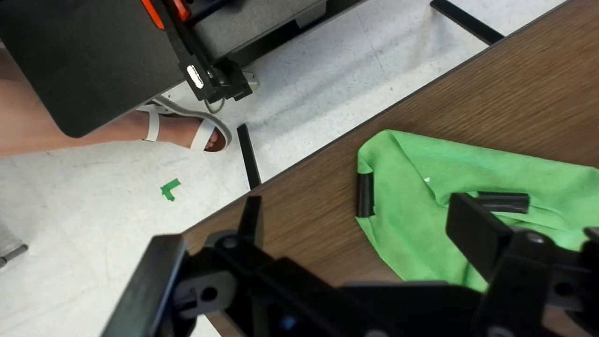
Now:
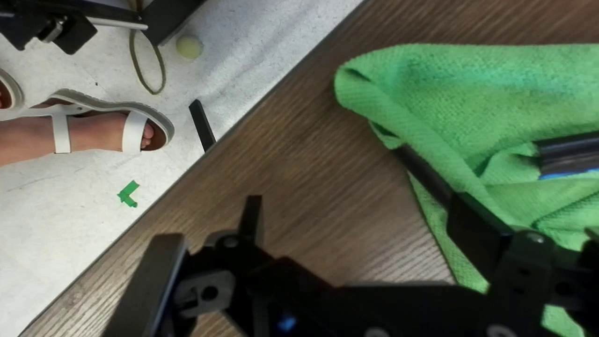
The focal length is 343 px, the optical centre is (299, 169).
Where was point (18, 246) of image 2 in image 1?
[66, 215]
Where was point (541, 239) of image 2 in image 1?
on the gripper
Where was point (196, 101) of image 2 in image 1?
[244, 125]
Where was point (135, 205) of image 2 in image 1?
[173, 199]
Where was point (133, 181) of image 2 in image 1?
[176, 179]
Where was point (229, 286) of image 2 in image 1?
on the gripper
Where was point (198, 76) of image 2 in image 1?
[250, 106]
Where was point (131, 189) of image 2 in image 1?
[172, 185]
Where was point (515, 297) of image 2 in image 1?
on the gripper
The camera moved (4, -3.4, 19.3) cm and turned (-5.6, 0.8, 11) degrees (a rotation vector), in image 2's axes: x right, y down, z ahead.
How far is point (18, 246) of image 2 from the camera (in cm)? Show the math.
Match in image 1: (66, 215)
Lens distortion: small
With the camera's turn undone = (66, 215) rotated by (5.6, -0.8, -11) degrees = (72, 225)
Shift in x = 72 - 18 = 54 px
Pixels from centre = 72 - 299 = -227 px
Depth = (focal length · move right - pixels from centre · move ahead) / shift = (343 · 4 - (-227) · 19.3) / 54 = (1372 - (-4381.1)) / 54 = 5753.1 / 54 = 106.5 cm
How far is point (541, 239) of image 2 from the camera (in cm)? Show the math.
Match in image 1: it moves with the camera, so can't triangulate
Estimated depth ≈ 11.5 cm
